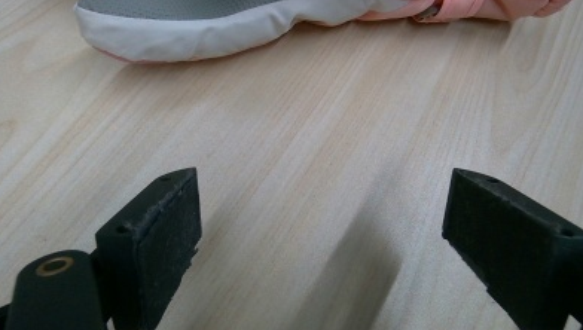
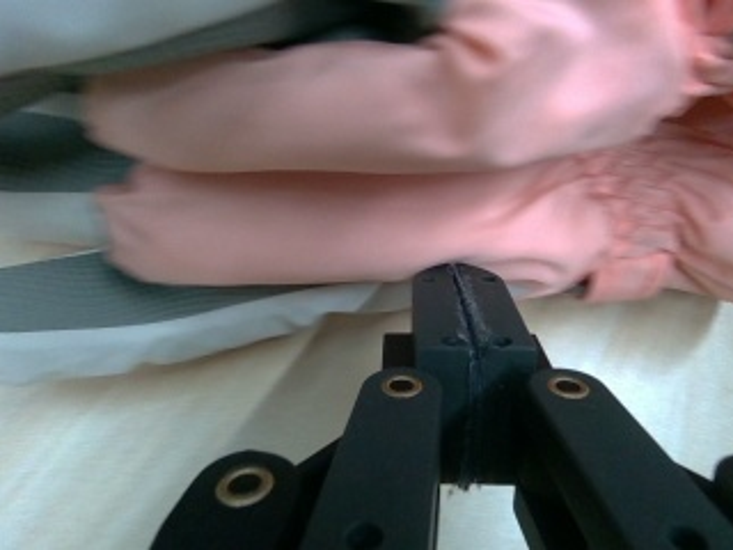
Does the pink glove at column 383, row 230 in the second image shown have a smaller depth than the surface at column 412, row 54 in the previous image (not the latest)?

yes

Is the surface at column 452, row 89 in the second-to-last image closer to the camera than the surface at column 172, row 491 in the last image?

no

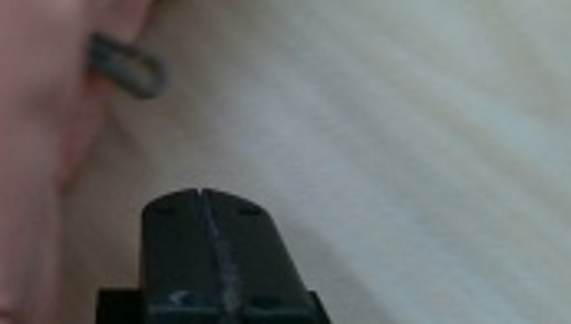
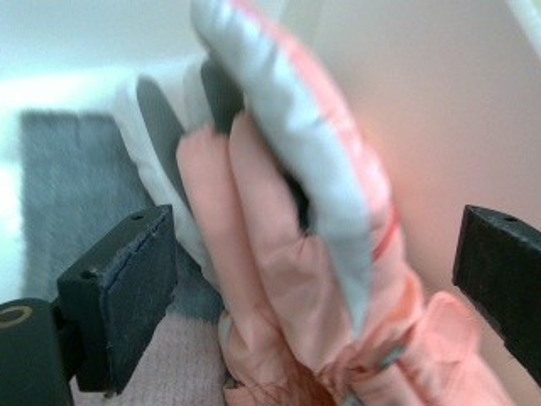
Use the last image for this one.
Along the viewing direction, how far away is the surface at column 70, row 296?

0.065 metres

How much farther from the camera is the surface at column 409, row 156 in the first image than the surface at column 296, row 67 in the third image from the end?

0.057 metres

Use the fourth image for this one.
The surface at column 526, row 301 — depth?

0.073 metres

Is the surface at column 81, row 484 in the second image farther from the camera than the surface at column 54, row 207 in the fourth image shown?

no

